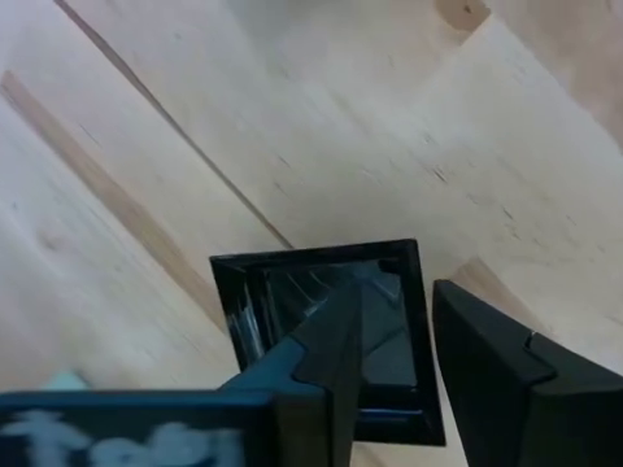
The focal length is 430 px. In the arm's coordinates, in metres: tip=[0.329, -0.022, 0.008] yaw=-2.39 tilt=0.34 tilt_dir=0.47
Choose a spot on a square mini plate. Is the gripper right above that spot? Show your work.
Square mini plate: pixel (390, 332)
Going straight down, the gripper lands at: (417, 286)
Error right in the image ~ -0.007 m
Error up in the image ~ -0.015 m
Image right, in the arm's axes = (cos(yaw), sin(yaw)) = (cos(-2.39), sin(-2.39)) = (-0.731, -0.683)
Image up, in the arm's axes = (-sin(yaw), cos(yaw)) = (0.683, -0.731)
Move = error right * image right + error up * image up = -0.007 * (-0.731, -0.683) + (-0.015) * (0.683, -0.731) = (-0.005, 0.016) m
New position = tip + move = (0.329, -0.022) + (-0.005, 0.016) = (0.324, -0.006) m
Distance to move = sqrt((-0.005)**2 + 0.016**2) = 0.017 m
Lined up (within 0.02 m)? 0.017 < 0.02, so yes
